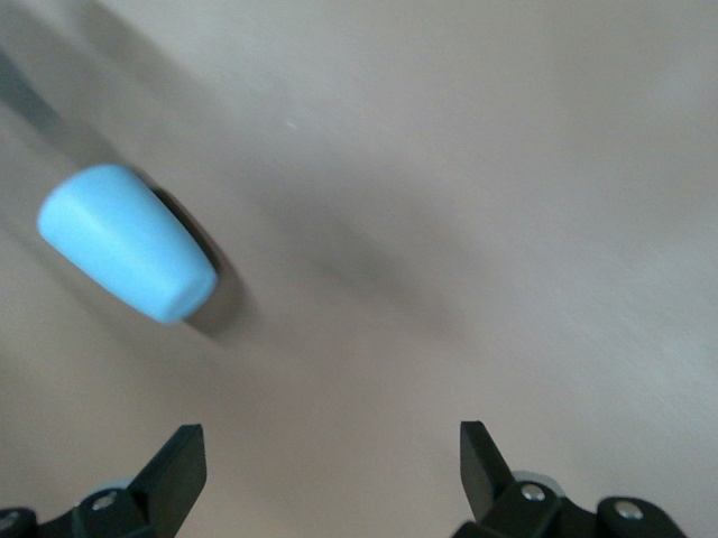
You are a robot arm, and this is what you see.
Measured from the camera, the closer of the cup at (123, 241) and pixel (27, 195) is the cup at (123, 241).
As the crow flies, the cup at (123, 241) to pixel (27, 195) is 17.5cm.
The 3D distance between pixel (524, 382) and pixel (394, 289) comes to 10.5cm.
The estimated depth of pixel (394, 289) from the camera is 30.1cm.
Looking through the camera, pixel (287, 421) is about 32.5cm away.
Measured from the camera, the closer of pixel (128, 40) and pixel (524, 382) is pixel (524, 382).
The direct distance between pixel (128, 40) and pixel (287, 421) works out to 32.6cm.
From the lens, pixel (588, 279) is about 26.9cm away.
